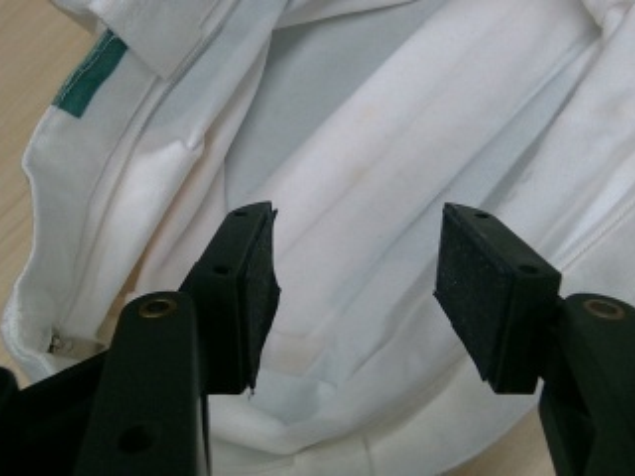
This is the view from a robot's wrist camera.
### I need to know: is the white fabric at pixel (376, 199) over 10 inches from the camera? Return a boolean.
False

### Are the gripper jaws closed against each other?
No, they are apart.

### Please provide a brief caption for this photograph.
Gripper above crumpled white fabric

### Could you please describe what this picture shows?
Two black gripper jaws are positioned above a crumpled white fabric item with a small green tag, which rests on a light wood-toned surface.

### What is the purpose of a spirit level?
A spirit level is used to check whether a surface is perfectly horizontal or vertical.

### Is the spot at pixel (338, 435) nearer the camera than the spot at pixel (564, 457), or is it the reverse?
The spot at pixel (564, 457).

